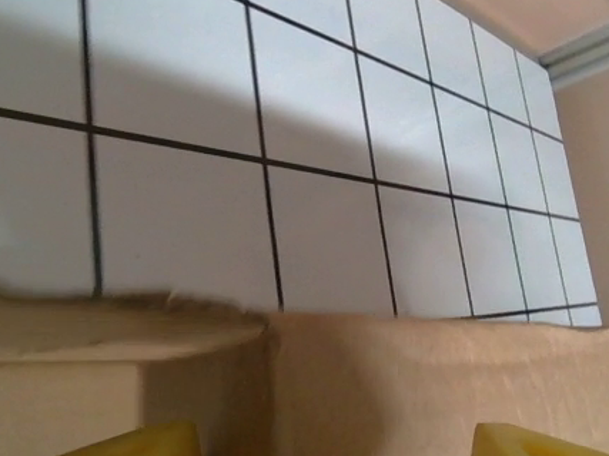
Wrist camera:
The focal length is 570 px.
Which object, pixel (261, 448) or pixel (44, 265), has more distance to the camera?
pixel (44, 265)
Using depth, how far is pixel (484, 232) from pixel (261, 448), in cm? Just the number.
43.2
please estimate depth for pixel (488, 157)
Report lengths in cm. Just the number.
52.3
